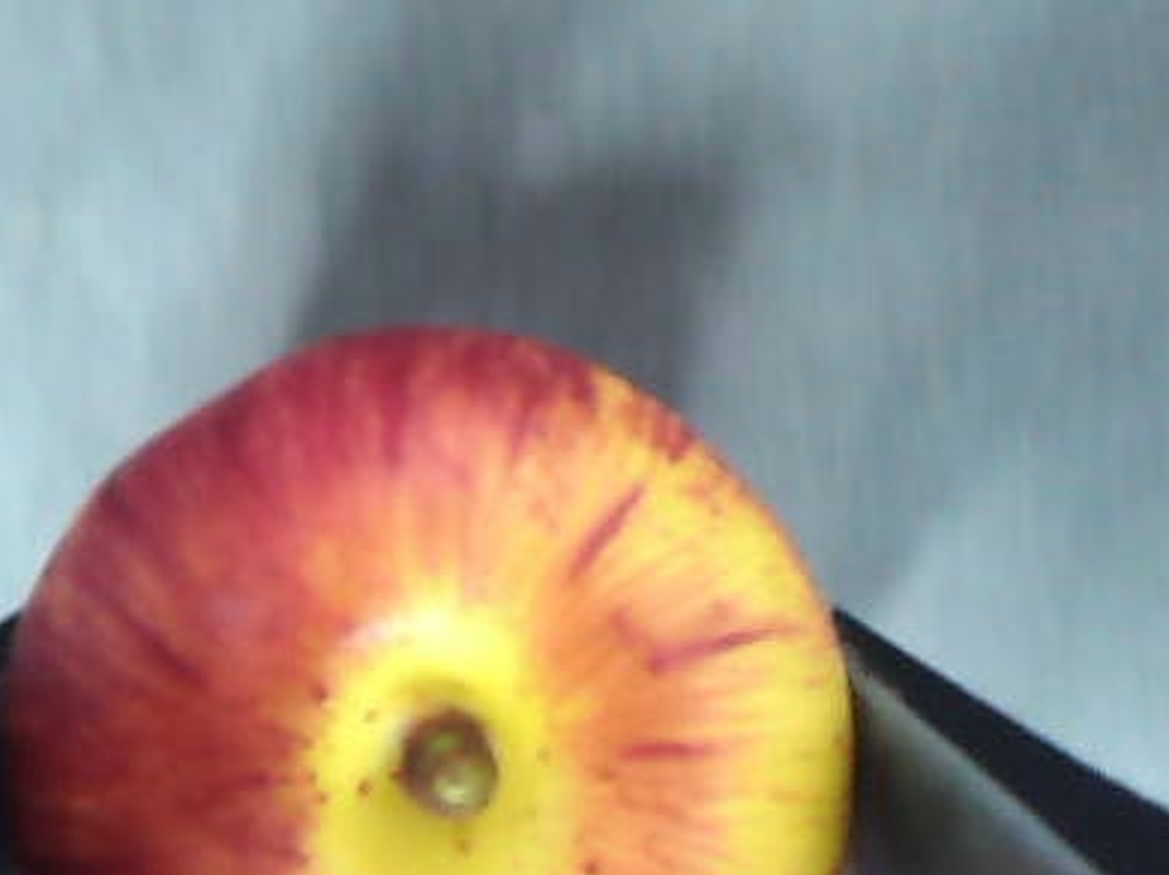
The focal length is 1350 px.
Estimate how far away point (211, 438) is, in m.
0.102
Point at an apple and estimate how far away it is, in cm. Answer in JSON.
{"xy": [436, 717], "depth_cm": 9.2}
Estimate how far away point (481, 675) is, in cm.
9.3
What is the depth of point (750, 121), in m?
0.155
